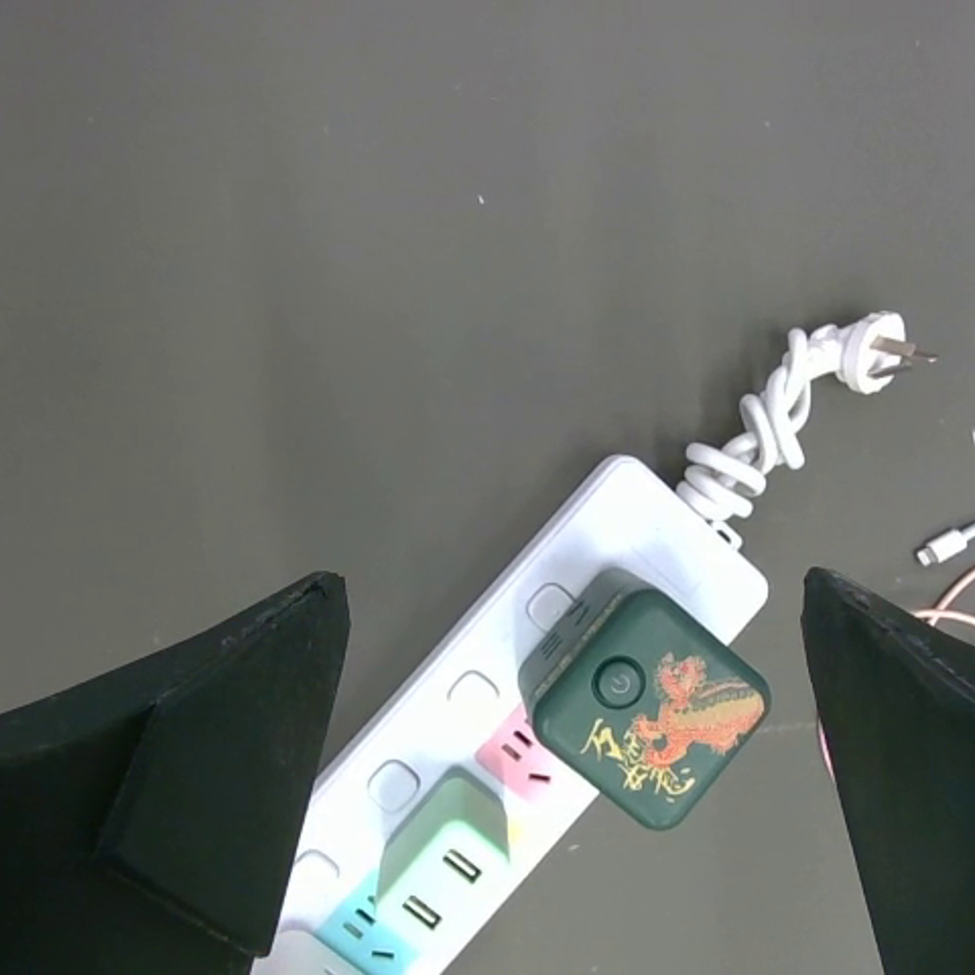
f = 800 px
Which direction, left or right from the camera's perspective, does the white power strip travel if someone pushes it directly toward the dark green cube adapter?
right
Seen from the camera, does reaching the white power strip from its right put the hand between the dark green cube adapter and the white power strip?
yes
